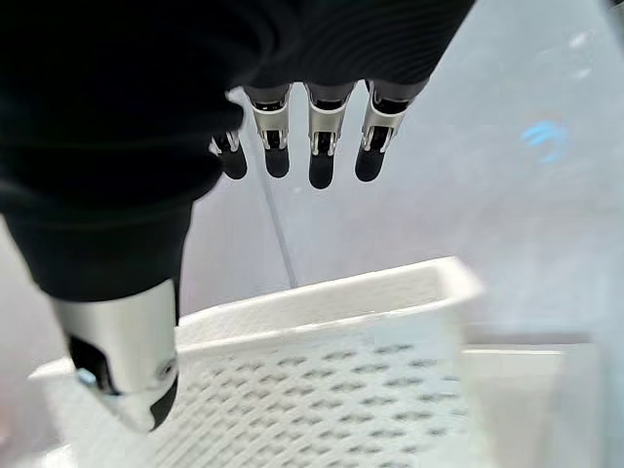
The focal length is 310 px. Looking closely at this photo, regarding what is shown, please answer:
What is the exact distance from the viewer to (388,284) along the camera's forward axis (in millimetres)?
376

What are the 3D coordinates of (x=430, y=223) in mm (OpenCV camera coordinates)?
(224, -39, 514)

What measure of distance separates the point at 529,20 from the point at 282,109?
18.80 inches

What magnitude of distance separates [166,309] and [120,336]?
14 millimetres

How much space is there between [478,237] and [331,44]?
0.480m

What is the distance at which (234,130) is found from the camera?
0.068 meters

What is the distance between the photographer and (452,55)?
1.546 feet

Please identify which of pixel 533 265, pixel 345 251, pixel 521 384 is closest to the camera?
pixel 521 384

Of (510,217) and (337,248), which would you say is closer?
(510,217)

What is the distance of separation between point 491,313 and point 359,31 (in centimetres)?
50.1

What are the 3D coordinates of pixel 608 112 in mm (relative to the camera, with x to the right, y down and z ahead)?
(373, -161, 359)

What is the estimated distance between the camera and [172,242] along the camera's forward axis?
6.6 centimetres

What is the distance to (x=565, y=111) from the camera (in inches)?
15.32

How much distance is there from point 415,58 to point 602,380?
0.502 m

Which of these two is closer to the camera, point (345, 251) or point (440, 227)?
point (440, 227)

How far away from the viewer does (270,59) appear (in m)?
0.066

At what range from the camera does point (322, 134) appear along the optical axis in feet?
0.528

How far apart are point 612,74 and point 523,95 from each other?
93 millimetres

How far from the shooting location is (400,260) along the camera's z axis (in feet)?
1.825

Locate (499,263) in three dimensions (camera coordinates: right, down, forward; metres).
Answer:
(0.295, 0.024, 0.448)

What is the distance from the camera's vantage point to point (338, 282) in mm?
425

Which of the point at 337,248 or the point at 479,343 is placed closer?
the point at 479,343

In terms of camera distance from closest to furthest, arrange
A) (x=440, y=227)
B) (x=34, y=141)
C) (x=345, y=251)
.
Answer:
(x=34, y=141), (x=440, y=227), (x=345, y=251)
